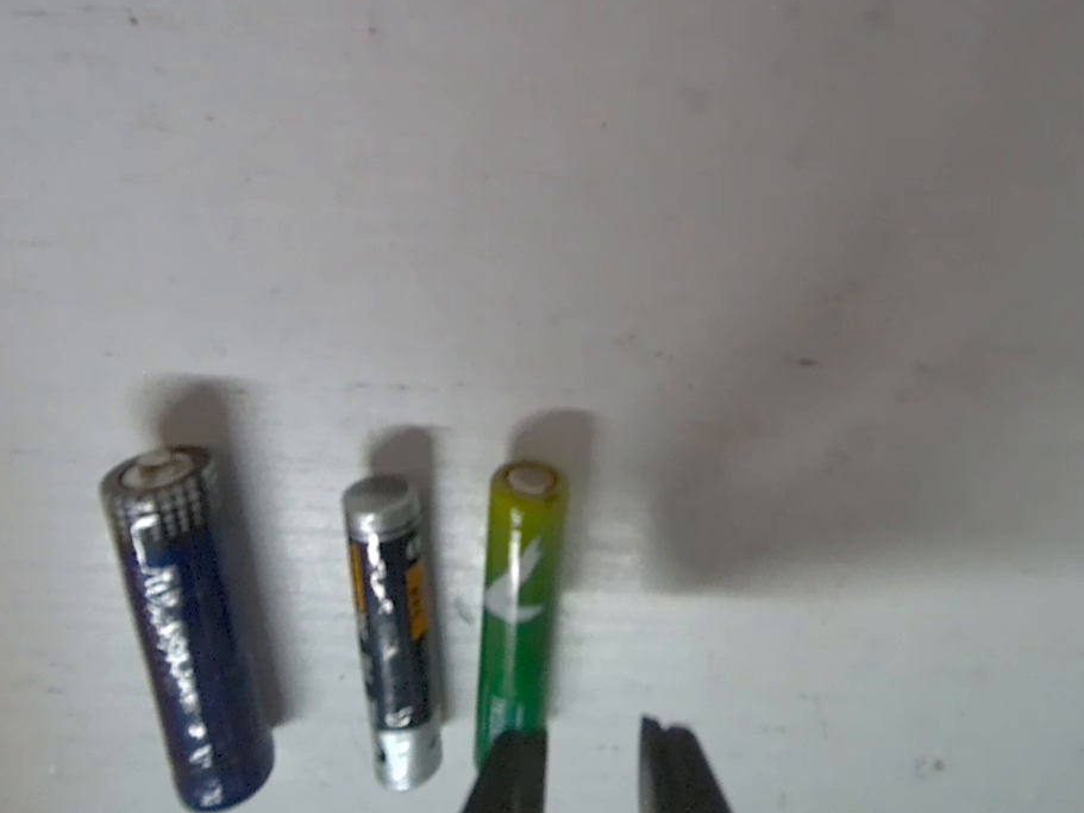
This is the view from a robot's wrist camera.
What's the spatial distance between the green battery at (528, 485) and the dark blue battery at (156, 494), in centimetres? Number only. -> 4.5
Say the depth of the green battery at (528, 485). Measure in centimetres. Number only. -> 10.2
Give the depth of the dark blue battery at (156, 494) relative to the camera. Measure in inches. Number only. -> 3.8
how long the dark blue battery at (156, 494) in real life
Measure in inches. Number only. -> 1.9
